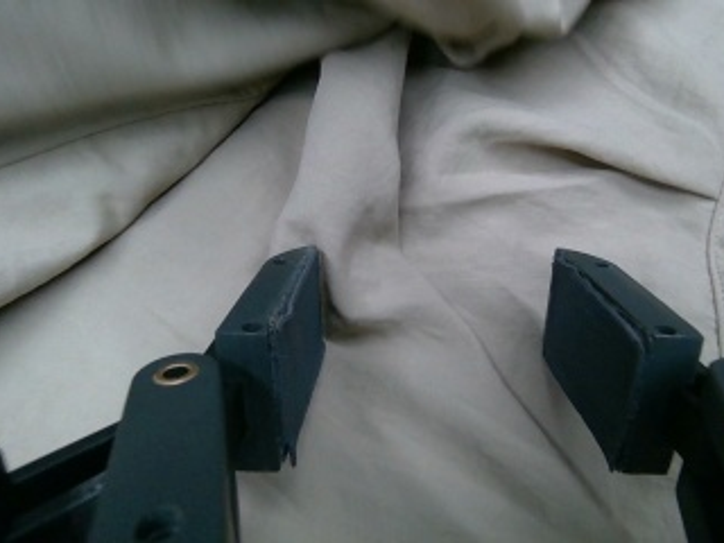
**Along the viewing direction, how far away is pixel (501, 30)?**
15 cm

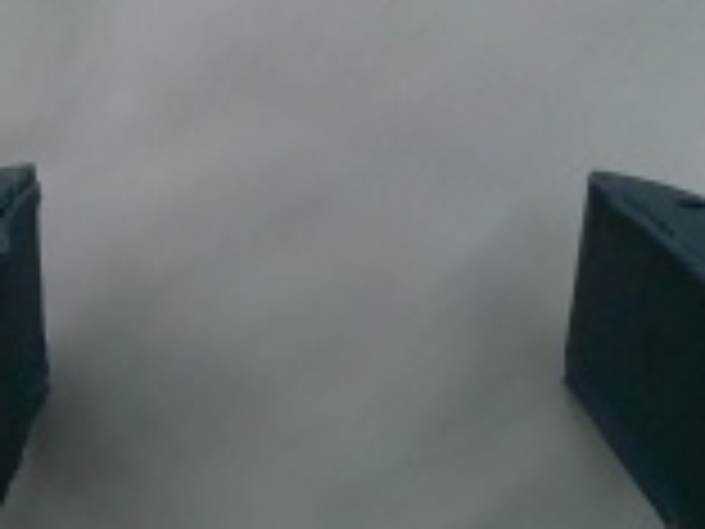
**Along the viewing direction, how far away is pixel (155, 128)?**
13 cm

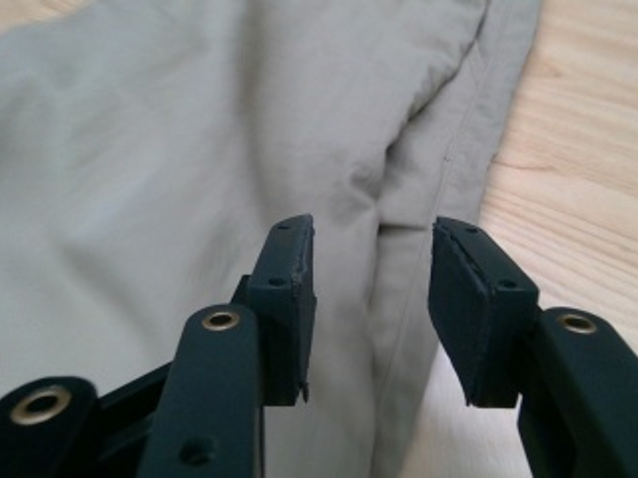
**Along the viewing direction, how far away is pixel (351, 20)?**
25 cm

